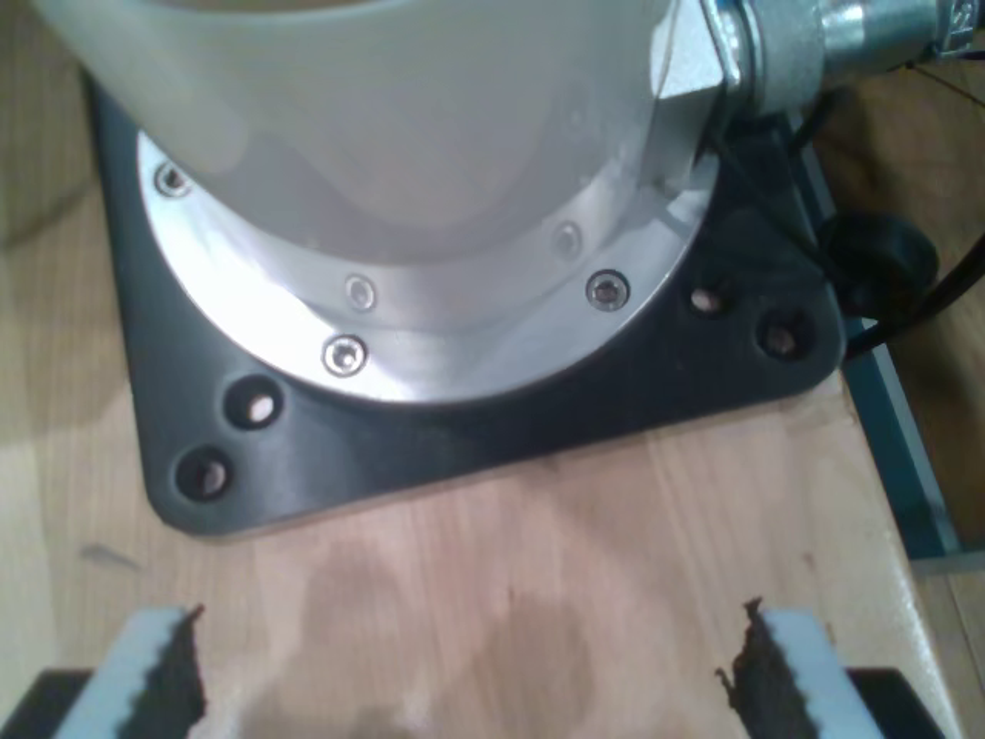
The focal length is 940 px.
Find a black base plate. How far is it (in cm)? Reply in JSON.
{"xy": [220, 478], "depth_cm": 19.7}
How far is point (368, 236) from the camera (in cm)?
14.5
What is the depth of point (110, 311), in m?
0.209
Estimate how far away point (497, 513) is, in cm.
19.4
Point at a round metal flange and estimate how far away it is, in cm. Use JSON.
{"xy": [456, 353], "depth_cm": 18.5}
